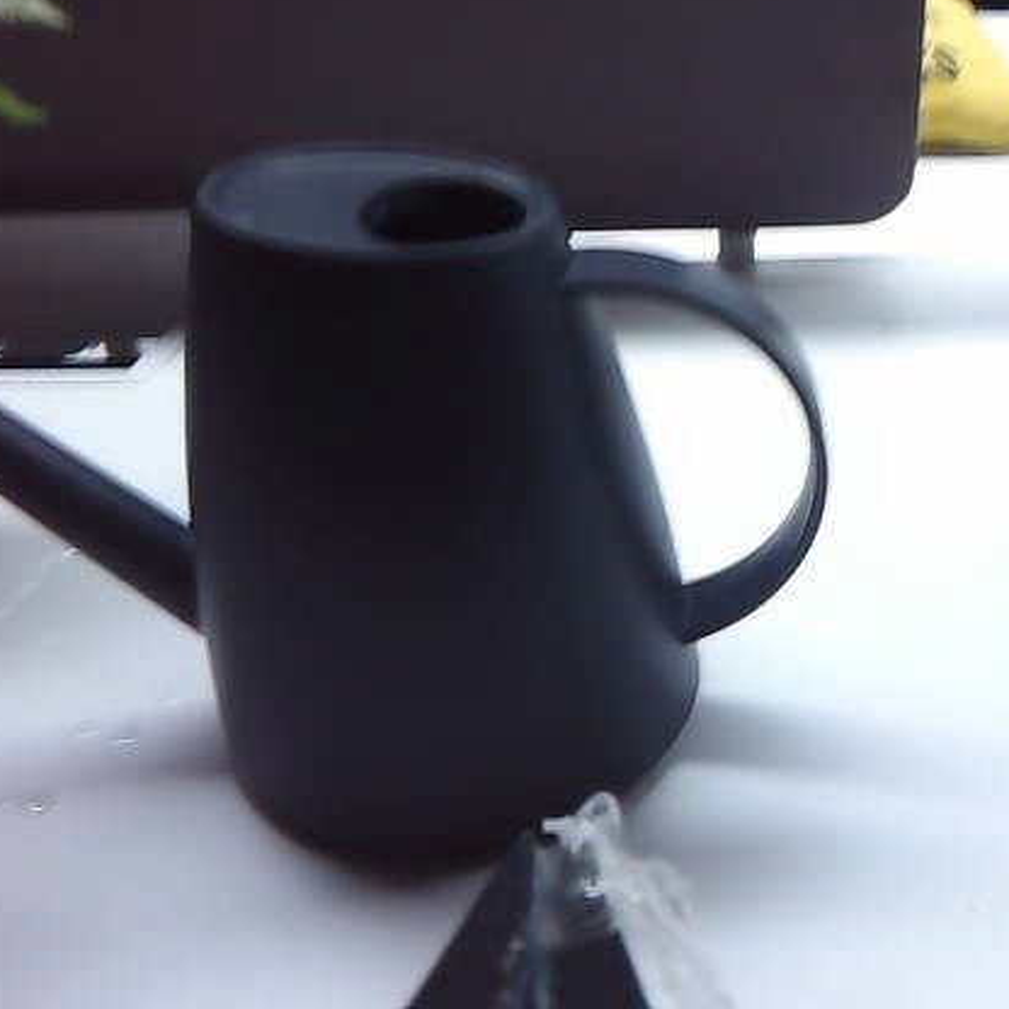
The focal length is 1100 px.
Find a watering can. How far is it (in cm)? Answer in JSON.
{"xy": [413, 527], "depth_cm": 26.1}
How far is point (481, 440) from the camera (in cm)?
25.6
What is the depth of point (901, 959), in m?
0.271
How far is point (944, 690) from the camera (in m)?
0.349
